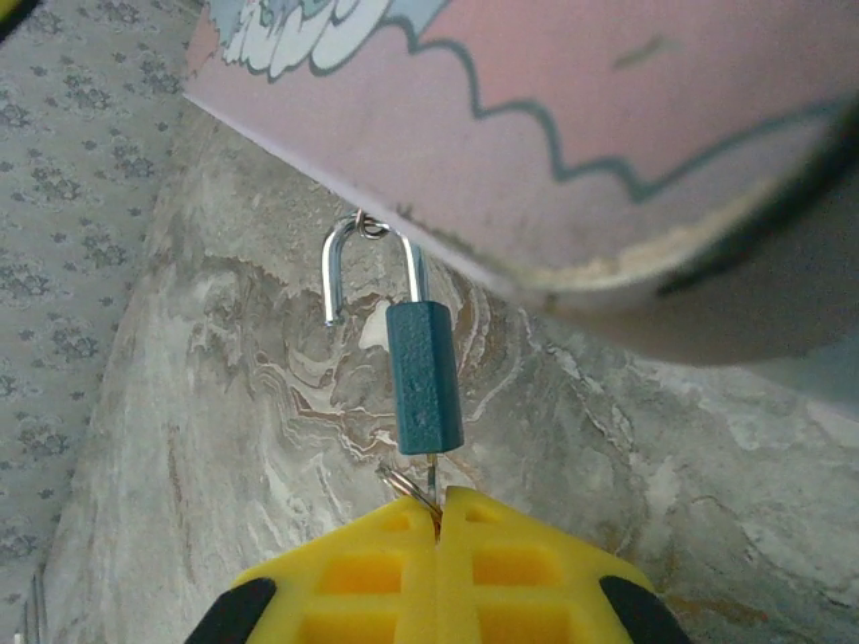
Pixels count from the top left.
Input: up or down in the picture so the gripper points at the padlock at (419, 322)
Output: up
Input: Work out whether, in its camera frame, the gripper shifts up or down to point straight at the small curved silvery metal hook at (416, 269).
Output: up
